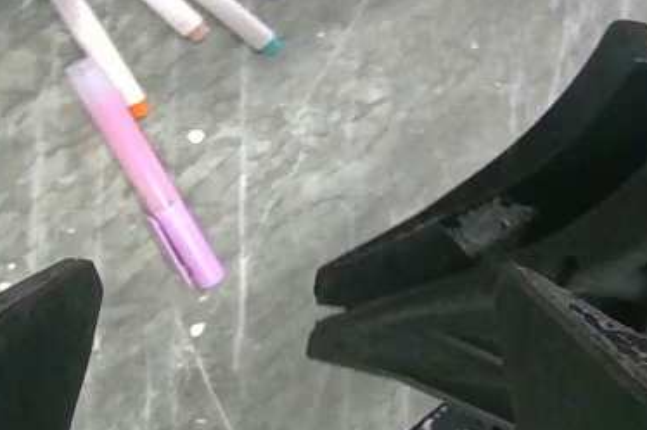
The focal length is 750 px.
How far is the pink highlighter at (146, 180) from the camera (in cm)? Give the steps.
Real size ≈ 12.1 cm
Edges: (77, 63), (209, 287)
Apparent size = sqrt((209 - 77)^2 + (287 - 63)^2) = 260 px
Distance = focal length * real size / apparent size = 750 * 12.1 / 260 = 34.9 cm
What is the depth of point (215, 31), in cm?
36.9
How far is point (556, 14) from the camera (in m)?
0.561
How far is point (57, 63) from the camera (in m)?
0.319
